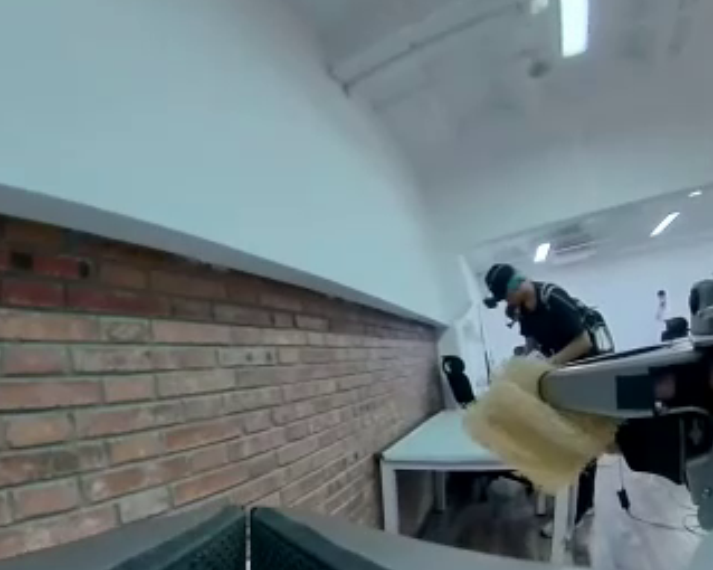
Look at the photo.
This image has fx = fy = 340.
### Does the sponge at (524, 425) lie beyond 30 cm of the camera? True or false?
false

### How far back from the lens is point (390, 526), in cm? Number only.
134.7

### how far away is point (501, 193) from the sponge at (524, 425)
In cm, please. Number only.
355.5

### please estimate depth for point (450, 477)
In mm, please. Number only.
2574

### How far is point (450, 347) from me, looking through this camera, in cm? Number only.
319.9

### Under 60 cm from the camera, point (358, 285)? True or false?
false

